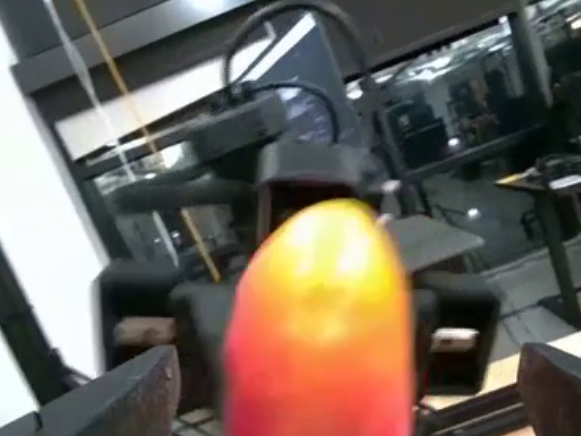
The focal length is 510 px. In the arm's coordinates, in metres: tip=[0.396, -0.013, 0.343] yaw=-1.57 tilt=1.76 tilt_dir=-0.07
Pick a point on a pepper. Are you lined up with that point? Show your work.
Pepper: at (322, 364)
Going straight down, the gripper lands at: (357, 363)
Error right in the image ≈ -0.007 m
Error up in the image ≈ -0.001 m
Image right, in the arm's axes = (cos(yaw), sin(yaw)) = (cos(-1.57), sin(-1.57)) = (0.001, -1.000)
Image up, in the arm's axes = (-sin(yaw), cos(yaw)) = (1.000, 0.001)
Move = error right × image right + error up × image up = -0.007 × (0.001, -1.000) + (-0.001) × (1.000, 0.001) = (-0.001, 0.007) m
New position = tip + move = (0.396, -0.013) + (-0.001, 0.007) = (0.395, -0.006) m
Distance to move = √((-0.001)² + 0.007²) = 0.007 m
Lined up (within 0.02 m)? 0.007 < 0.02, so yes
